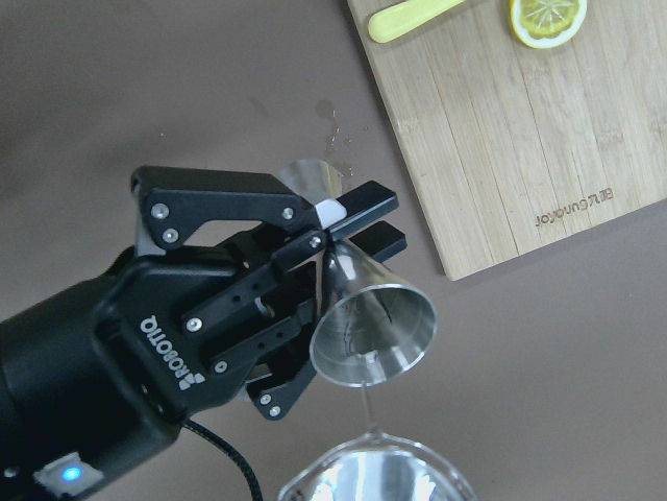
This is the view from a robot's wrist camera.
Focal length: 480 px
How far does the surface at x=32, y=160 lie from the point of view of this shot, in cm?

40 centimeters

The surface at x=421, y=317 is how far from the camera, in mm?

182 millimeters

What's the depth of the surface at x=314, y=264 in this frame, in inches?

9 inches

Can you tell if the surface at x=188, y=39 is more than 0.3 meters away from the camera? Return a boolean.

true

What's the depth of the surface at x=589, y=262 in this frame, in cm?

45 centimeters

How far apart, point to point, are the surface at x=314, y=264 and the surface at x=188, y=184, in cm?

8 centimeters

